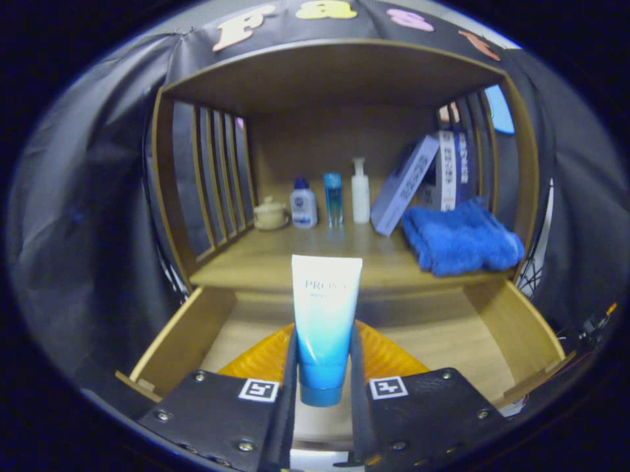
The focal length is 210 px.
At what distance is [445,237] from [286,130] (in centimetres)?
47.4

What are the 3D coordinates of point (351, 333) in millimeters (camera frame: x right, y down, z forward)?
(22, 68, 117)

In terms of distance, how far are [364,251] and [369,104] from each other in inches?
16.98

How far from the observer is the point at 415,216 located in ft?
0.931

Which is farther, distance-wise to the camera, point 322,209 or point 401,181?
point 322,209

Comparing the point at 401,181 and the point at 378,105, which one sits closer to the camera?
the point at 401,181

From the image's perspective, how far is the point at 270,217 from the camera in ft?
1.522

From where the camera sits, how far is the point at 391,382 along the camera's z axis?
0.197 ft

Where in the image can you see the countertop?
(268, 262)

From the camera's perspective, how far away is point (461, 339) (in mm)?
218

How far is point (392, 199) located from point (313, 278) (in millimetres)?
287

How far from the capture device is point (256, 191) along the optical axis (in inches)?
21.73

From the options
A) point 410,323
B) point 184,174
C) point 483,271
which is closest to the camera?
point 483,271

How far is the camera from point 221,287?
0.245 m

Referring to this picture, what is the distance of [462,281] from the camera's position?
0.192 m

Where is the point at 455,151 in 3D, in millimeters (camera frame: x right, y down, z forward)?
(247, -177, 295)

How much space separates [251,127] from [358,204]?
0.372m

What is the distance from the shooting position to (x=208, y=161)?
40.4 centimetres
